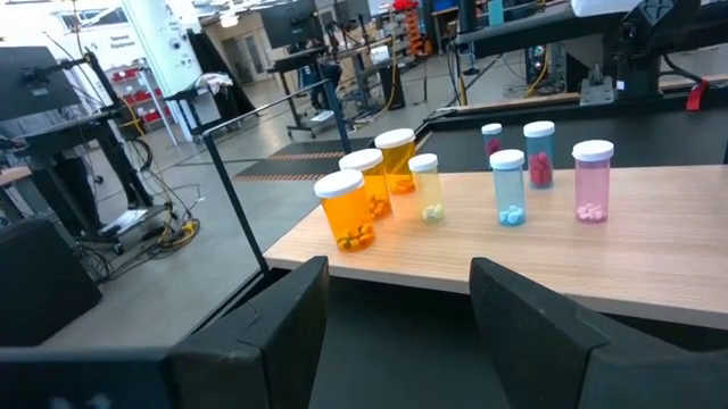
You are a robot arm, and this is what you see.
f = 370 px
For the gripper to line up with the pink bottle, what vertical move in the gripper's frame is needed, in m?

up 0.002m

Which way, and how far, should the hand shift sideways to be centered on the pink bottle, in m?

right 0.155m

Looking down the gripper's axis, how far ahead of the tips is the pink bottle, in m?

0.169m

